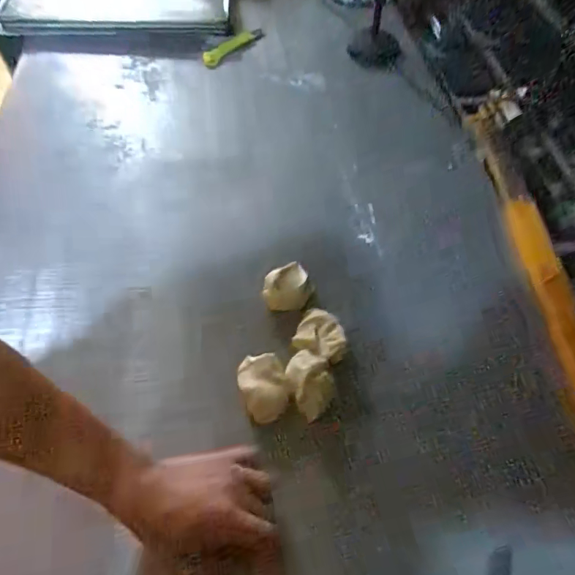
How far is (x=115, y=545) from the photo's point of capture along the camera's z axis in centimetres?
40.9

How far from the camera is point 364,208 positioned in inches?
24.84

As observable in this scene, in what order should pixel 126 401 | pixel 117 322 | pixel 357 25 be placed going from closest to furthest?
pixel 126 401 < pixel 117 322 < pixel 357 25

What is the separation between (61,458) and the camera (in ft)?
1.14

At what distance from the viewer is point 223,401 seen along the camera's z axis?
19.09 inches

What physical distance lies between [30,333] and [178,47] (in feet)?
2.43

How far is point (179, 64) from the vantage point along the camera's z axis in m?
0.84

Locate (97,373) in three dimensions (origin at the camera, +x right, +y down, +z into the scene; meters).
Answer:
(-0.216, 0.098, 0.492)

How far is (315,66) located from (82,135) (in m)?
0.51

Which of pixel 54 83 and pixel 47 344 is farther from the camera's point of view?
pixel 54 83

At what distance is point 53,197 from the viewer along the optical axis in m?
0.64

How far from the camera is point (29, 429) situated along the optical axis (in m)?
0.34

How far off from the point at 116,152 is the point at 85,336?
319mm

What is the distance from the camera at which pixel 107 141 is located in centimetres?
69.6

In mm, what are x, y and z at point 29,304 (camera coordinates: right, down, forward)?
(-320, 21, 535)

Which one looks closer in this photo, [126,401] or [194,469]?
[194,469]

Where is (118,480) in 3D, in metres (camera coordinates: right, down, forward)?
(-0.142, 0.162, 0.362)

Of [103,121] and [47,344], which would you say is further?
[103,121]

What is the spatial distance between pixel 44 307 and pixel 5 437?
23.8 centimetres

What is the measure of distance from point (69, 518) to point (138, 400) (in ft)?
0.41

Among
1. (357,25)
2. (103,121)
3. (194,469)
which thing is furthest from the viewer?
(357,25)

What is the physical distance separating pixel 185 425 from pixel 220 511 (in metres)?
0.11

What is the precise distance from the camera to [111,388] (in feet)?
1.58
